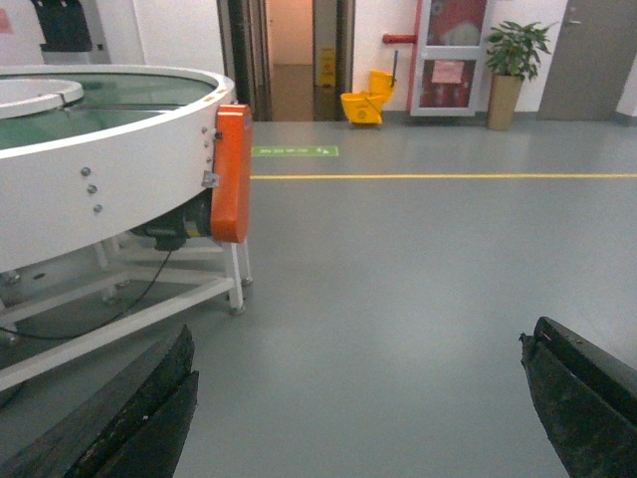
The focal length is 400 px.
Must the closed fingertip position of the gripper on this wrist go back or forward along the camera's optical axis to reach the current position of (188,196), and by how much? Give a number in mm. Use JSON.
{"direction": "forward", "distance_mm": 1049}

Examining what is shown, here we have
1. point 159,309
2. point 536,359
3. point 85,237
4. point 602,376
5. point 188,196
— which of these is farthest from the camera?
point 159,309

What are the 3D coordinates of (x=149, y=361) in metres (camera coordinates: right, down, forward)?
(-0.036, 0.023, 0.081)

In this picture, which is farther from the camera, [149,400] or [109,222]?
[109,222]

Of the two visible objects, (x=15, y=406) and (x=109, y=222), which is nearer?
(x=109, y=222)

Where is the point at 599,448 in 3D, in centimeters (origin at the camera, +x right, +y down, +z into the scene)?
(5.1, 3.8, 7.6)

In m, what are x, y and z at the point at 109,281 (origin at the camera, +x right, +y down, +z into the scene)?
(-0.879, 0.130, 1.609)

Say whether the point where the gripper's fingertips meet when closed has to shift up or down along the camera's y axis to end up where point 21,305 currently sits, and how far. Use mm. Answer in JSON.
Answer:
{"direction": "down", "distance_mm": 180}

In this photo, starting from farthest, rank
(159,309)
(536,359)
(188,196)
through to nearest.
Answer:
(159,309)
(188,196)
(536,359)

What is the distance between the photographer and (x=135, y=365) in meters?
0.079

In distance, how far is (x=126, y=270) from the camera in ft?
5.389

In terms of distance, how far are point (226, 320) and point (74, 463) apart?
1653 mm

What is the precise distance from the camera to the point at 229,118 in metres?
1.217

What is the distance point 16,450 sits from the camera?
3.776 ft

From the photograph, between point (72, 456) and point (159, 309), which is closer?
point (72, 456)

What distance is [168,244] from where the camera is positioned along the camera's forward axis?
1.345m

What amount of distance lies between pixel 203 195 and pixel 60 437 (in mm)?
1245

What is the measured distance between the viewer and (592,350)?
0.092 meters

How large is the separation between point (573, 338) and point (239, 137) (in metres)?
1.222

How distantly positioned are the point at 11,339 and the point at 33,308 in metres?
0.149

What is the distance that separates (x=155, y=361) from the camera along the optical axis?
8.2 centimetres

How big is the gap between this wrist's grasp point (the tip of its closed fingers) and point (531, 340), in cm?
6.2

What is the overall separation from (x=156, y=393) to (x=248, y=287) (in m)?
1.808

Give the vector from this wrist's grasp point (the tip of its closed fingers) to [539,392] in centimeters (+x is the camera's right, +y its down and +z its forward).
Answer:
(5.5, 2.0, 1.9)

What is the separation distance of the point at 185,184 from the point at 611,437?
1170 millimetres

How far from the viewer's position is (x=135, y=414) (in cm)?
7.5

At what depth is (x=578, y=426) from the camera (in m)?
0.081
